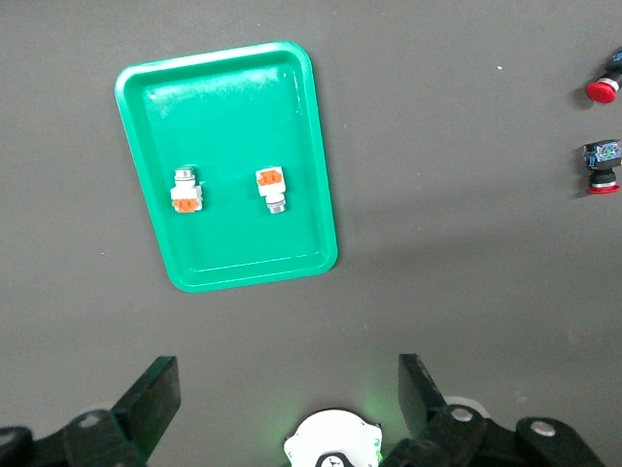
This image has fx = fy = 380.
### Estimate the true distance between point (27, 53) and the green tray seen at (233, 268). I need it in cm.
roughly 40 centimetres

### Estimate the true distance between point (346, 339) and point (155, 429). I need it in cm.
roughly 55 centimetres

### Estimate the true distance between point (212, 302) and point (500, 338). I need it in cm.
roughly 51 centimetres

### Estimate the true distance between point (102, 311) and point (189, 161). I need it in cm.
roughly 30 centimetres

